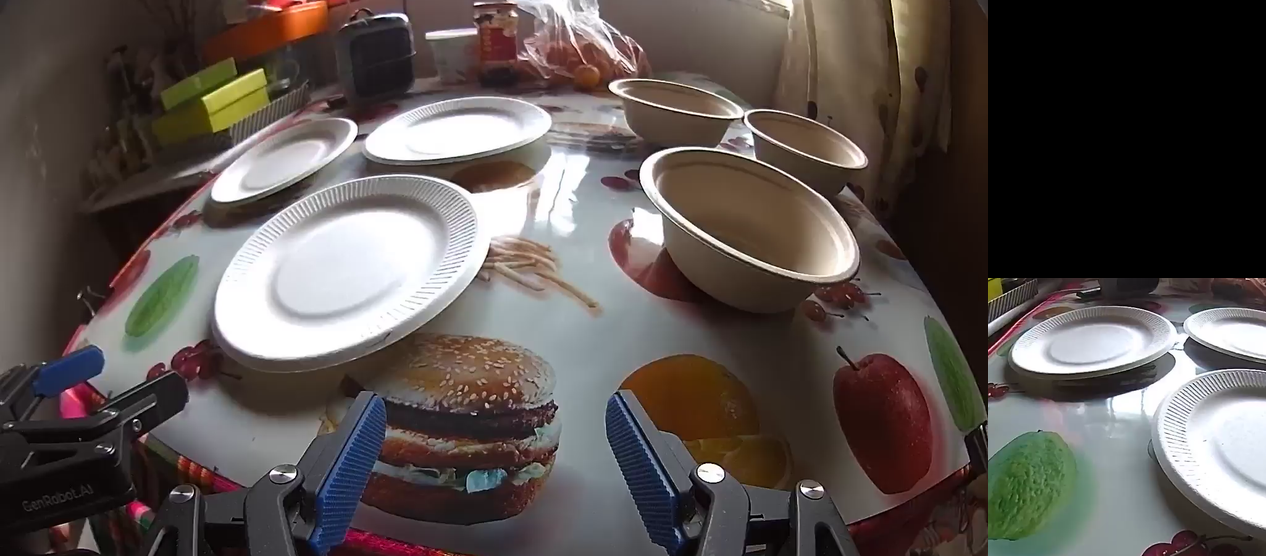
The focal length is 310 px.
Out of the point at <1219, 464> and the point at <1109, 545>, the one further from the camera is the point at <1219, 464>.
The camera sees the point at <1128, 417> at a depth of 23.2 centimeters.
The point at <1256, 530> has a depth from the camera of 13.2 centimeters.
Depth-wise, of the point at <1047, 421> and the point at <1022, 487>, the nearer is the point at <1022, 487>.
